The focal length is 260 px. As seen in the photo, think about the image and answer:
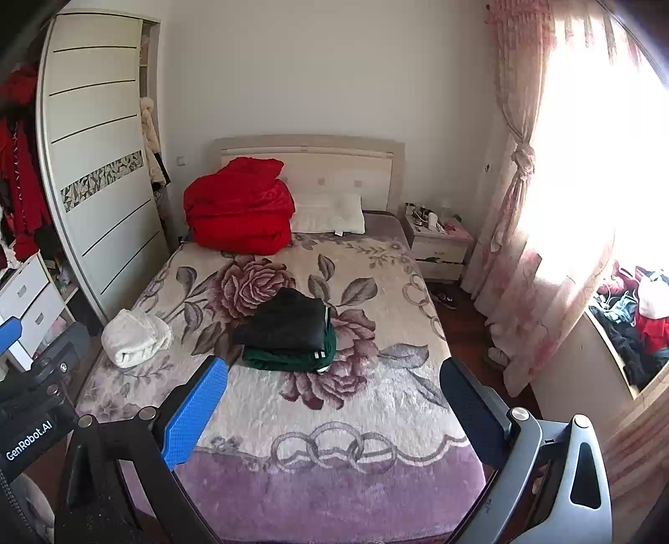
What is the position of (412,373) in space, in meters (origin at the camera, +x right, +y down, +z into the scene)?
(0.293, 0.317, 0.898)

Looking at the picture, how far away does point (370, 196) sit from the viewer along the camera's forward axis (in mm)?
1888

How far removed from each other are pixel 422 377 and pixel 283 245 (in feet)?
3.183

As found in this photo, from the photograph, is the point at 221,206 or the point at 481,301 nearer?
the point at 221,206

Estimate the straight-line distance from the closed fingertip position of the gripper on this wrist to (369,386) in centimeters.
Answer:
78.9

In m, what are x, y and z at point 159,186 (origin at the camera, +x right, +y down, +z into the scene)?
(-1.470, -0.855, 1.700)

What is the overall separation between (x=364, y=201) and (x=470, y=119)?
1.137m

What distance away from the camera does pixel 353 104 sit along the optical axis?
1503 mm

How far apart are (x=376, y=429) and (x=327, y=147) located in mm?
1730

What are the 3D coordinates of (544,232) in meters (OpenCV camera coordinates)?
(1.294, -0.341, 1.173)

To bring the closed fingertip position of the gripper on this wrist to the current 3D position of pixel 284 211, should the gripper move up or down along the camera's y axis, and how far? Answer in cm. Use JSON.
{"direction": "up", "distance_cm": 45.4}

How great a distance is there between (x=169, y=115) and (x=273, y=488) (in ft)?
8.027

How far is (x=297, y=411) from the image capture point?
2.462ft

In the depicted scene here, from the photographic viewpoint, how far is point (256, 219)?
4.185 feet

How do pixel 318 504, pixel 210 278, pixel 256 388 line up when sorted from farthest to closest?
pixel 210 278, pixel 256 388, pixel 318 504

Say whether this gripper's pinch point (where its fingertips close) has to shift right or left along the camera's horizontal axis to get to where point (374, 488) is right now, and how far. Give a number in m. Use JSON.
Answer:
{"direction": "right", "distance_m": 0.116}

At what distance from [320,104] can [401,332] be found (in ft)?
5.217

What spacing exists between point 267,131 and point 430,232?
4.664 ft

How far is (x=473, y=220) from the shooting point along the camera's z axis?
1.979 m

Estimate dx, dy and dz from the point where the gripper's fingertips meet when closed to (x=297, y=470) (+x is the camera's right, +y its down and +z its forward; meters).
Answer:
(-0.103, 0.482, 0.468)

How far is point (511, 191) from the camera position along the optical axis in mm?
1287

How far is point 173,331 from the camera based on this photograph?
0.906 meters

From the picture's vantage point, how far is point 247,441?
637mm

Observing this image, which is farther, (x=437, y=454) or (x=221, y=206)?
(x=221, y=206)

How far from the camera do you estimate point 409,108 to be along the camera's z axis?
150.4 cm

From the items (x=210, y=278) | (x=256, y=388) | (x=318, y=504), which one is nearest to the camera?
(x=318, y=504)

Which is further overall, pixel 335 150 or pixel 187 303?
pixel 335 150
